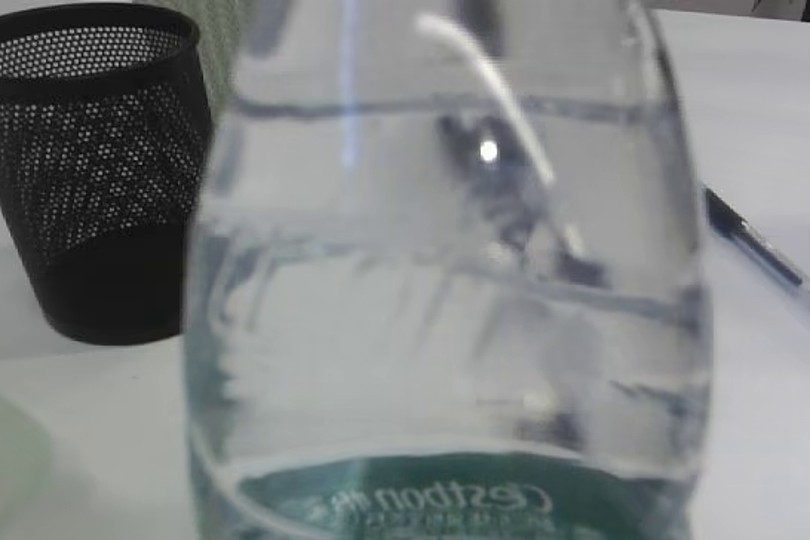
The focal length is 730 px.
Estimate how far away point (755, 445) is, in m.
0.240
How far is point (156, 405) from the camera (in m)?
0.250
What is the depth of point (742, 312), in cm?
29.8
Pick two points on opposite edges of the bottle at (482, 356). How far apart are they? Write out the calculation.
True size ≈ 19.1 cm
Edges: (186, 356), (709, 356)
Apparent size = 709 - 186 = 523 px
